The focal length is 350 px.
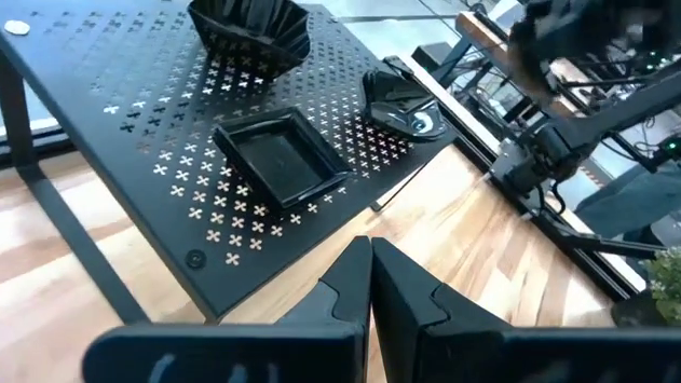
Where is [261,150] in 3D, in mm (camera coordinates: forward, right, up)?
(216, -48, 25)

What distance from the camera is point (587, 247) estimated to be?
662 millimetres

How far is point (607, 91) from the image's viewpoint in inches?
22.26

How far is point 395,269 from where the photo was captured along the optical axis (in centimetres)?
8.2

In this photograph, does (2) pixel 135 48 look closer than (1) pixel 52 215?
Yes

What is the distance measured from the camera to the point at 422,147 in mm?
343

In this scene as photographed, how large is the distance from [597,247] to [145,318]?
2.439 ft

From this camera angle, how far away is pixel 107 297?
27.5cm

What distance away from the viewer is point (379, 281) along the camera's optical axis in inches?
3.43

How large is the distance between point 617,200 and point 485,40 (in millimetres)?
1105

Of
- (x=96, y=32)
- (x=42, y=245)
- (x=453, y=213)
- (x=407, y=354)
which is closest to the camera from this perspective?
(x=407, y=354)

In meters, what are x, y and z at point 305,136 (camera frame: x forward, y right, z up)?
(0.238, -0.023, 0.037)

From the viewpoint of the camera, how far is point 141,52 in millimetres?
236

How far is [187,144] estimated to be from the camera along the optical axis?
0.685 feet

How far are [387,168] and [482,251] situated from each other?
1.127ft

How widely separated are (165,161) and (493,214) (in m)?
0.590

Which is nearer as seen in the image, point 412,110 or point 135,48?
point 135,48

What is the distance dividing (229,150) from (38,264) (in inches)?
7.91

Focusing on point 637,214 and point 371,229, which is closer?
point 371,229

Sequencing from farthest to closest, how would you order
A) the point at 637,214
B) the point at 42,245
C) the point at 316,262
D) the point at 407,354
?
the point at 637,214 → the point at 316,262 → the point at 42,245 → the point at 407,354

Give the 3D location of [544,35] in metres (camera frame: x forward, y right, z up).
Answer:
(0.370, 0.218, 0.167)

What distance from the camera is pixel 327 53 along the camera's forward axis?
0.366m

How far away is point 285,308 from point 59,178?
0.776 feet
